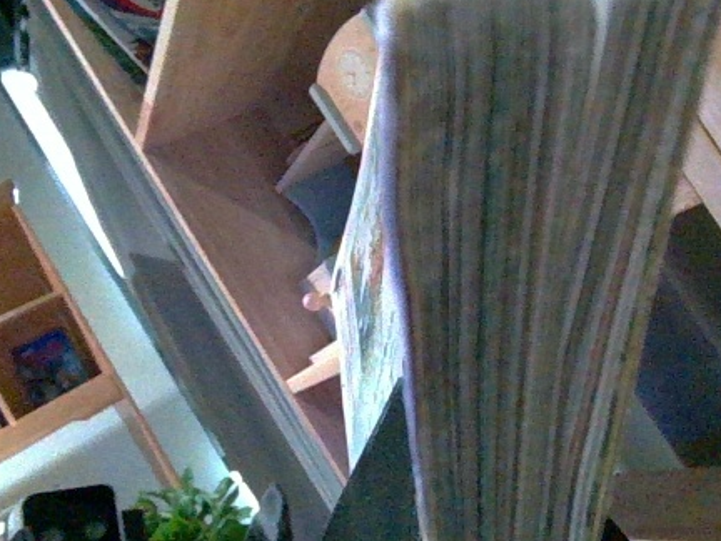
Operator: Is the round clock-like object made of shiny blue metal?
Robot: No, it looks light brown and wooden, with a pale dial.
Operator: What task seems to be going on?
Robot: Handling a book, perhaps shelving it.
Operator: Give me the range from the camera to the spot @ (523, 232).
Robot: 59 mm
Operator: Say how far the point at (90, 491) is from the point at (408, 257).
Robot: 301 mm
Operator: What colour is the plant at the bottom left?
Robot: The plant is green.
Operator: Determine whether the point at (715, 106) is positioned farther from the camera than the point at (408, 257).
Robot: Yes
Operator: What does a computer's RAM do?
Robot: Holds data in use temporarily.
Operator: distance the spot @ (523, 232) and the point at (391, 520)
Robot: 33 mm
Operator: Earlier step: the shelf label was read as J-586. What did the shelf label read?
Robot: J-586
